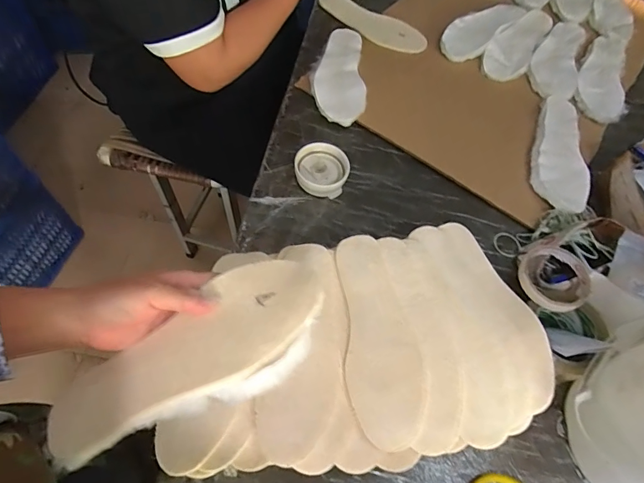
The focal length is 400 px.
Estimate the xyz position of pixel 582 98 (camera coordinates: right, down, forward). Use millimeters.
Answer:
(491, -269, 762)

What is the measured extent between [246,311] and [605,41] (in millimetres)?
955

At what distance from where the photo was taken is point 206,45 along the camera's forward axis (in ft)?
2.021

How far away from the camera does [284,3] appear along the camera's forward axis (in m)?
0.670

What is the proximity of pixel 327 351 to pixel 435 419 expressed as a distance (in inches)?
5.27

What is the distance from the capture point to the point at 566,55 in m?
0.816

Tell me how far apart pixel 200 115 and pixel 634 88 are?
0.871 metres

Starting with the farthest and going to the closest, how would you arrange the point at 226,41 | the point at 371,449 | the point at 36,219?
1. the point at 36,219
2. the point at 226,41
3. the point at 371,449

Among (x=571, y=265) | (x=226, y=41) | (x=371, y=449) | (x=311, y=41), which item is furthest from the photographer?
(x=311, y=41)

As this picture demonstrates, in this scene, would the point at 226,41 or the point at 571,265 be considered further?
the point at 226,41

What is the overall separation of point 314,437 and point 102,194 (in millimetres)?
1346

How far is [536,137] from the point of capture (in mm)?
700

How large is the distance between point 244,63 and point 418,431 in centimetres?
59.4

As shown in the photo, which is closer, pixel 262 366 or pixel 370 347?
pixel 262 366

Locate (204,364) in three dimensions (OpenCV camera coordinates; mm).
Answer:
(-94, 99, 325)

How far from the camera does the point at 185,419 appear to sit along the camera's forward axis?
0.426 metres

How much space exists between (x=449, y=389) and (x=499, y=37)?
0.722 meters

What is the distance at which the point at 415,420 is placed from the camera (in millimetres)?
426

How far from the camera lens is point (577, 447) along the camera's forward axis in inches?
18.39

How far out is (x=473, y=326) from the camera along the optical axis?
0.480 meters

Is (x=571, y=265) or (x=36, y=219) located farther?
(x=36, y=219)

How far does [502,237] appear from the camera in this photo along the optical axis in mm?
626

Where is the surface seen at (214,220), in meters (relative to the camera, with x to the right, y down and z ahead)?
(-0.374, -0.073, 1.411)
